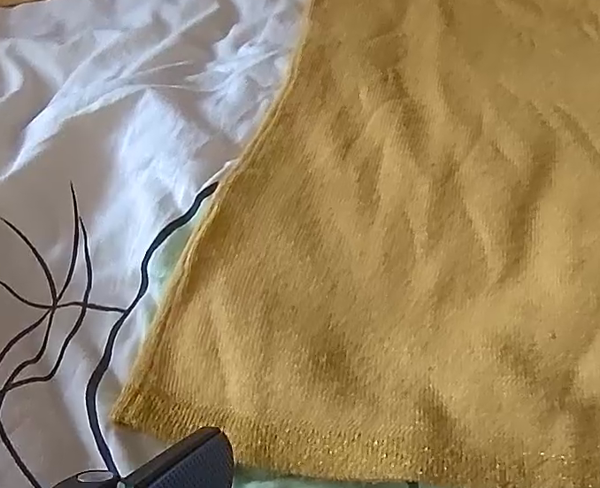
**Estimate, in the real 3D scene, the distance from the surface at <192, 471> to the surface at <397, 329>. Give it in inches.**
5.1 in.

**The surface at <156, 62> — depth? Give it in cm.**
36.2 cm.

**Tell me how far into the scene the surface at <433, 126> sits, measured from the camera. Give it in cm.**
29.6 cm.

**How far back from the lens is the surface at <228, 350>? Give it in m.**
0.233 m.

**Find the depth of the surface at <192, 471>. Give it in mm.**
118 mm.

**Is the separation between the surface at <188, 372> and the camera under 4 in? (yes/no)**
No.

